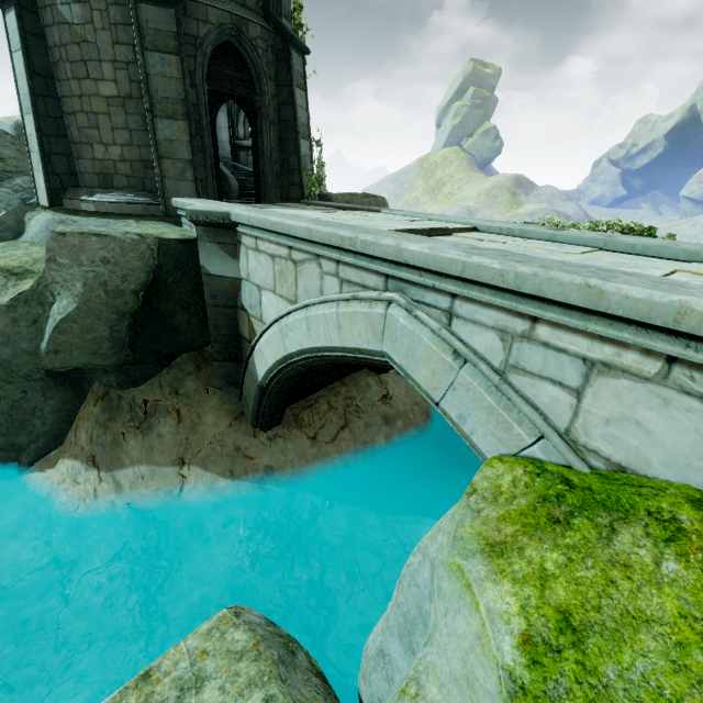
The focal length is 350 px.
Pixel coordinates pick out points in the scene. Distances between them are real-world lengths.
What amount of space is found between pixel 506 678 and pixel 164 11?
11.3 m

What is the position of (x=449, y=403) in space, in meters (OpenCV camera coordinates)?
(0.93, 0.49, 3.33)

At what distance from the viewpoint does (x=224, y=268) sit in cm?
658

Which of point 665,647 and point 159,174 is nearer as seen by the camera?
point 665,647

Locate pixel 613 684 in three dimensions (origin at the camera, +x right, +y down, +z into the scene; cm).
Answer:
(129, 164, 173)

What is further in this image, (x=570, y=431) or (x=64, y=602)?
(x=64, y=602)

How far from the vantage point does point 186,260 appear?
689 cm

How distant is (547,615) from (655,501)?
93cm

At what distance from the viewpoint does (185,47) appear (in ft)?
25.7

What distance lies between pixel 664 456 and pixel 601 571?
852 millimetres

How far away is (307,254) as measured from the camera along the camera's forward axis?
474 cm

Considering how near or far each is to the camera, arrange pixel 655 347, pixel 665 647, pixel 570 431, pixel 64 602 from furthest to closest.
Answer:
pixel 64 602, pixel 570 431, pixel 655 347, pixel 665 647

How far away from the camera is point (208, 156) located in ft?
28.8

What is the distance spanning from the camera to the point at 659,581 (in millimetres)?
1873

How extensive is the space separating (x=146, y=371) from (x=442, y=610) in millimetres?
7030

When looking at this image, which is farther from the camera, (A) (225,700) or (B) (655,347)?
(A) (225,700)

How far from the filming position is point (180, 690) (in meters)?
3.28

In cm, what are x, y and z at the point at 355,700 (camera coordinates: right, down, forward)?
(5, 478, 482)

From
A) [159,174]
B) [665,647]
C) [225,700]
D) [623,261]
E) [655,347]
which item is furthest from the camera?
[159,174]

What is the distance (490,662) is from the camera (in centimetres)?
201

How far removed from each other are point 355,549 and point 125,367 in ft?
19.1

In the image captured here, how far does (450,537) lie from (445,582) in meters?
0.29

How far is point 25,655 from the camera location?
525 centimetres
